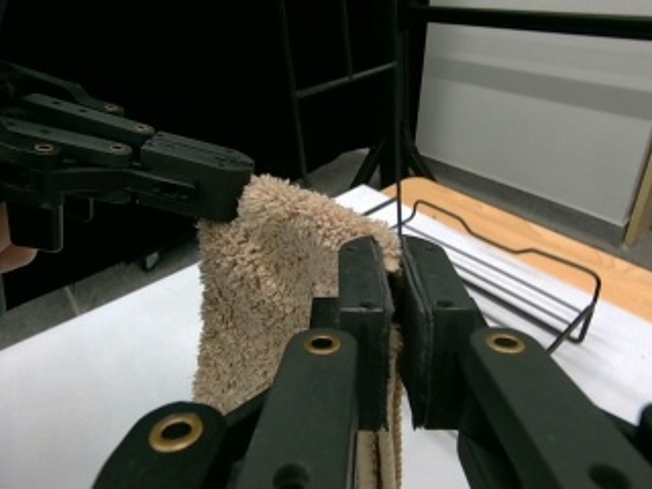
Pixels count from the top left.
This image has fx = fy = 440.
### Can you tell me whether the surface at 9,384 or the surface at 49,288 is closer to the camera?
the surface at 9,384

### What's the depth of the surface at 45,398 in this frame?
361 millimeters

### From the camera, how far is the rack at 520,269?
420 millimeters

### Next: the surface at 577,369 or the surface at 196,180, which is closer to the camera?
the surface at 196,180

